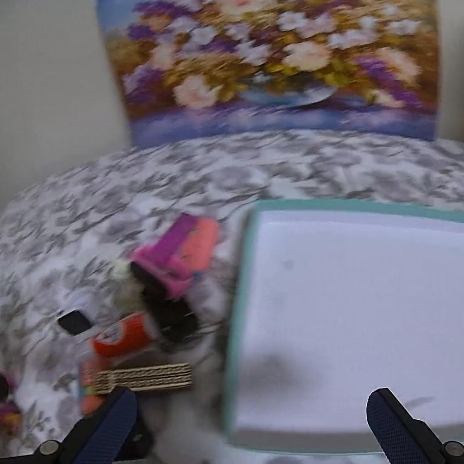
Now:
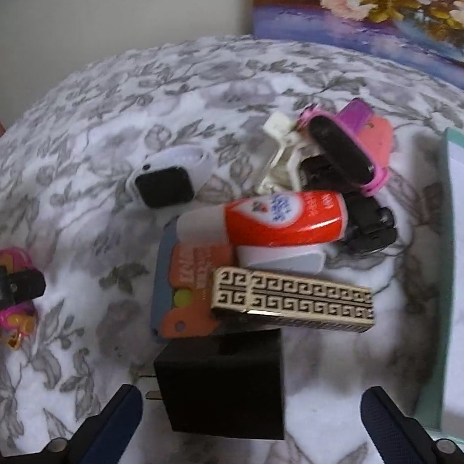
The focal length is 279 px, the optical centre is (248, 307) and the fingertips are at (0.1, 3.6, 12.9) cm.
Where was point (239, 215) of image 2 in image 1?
[98, 343]
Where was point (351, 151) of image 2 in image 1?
[152, 280]
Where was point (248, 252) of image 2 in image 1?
[110, 360]
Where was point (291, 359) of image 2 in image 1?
[152, 413]
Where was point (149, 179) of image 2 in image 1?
[63, 320]
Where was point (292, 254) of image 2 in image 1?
[132, 355]
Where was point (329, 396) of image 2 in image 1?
[179, 432]
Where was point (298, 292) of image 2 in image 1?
[138, 376]
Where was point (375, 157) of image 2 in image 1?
[186, 267]
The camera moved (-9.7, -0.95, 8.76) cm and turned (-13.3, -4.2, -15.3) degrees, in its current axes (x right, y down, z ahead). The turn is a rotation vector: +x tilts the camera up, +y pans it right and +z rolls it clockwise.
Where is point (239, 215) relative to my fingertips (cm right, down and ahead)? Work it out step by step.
Same point in image 1: (98, 343)
Lens distortion: too large to triangulate
Depth by eye ≈ 11.3 cm
Right of the camera ≈ -0.4 cm
Down from the camera ≈ -3.9 cm
From the fingertips = (right, down, depth) − fingertips = (-0.4, -3.9, 11.3) − (0.1, 3.6, 12.9) = (-0.5, -7.5, -1.6) cm
Would the fingertips close on that exact spot? no
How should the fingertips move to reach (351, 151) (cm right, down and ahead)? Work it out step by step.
Same point in image 1: (152, 280)
Lens distortion: too large to triangulate
Depth by eye ≈ 11.5 cm
Right of the camera ≈ 5.0 cm
Down from the camera ≈ -7.7 cm
From the fingertips = (right, down, depth) − fingertips = (5.0, -7.7, 11.5) − (0.1, 3.6, 12.9) = (4.9, -11.3, -1.4) cm
Would the fingertips close on that exact spot? no
